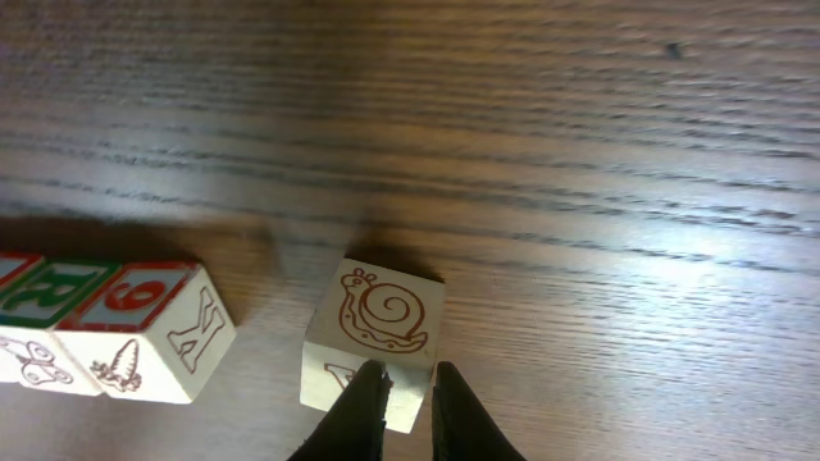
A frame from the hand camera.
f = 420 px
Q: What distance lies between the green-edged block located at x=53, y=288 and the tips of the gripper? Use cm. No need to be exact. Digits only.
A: 11
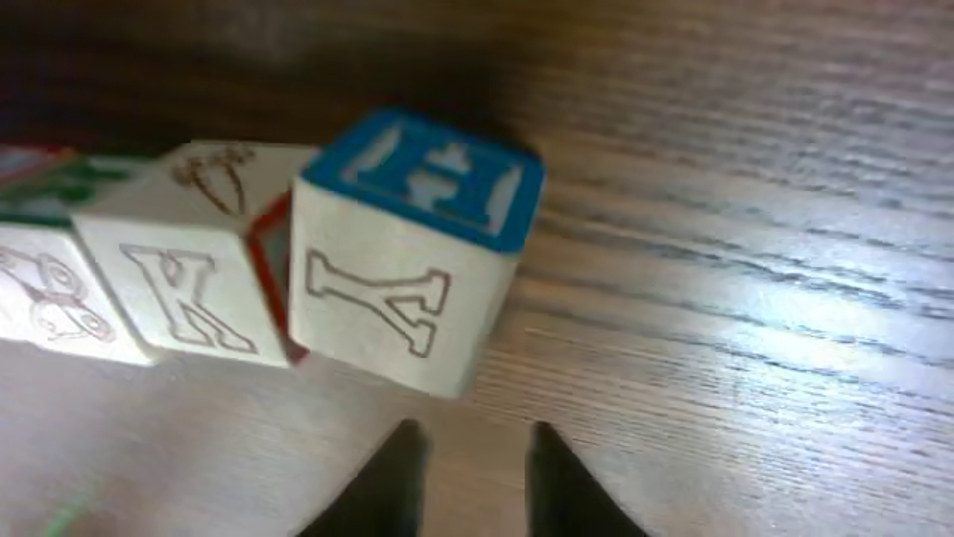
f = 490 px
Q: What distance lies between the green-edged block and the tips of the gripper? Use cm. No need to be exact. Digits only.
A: 9
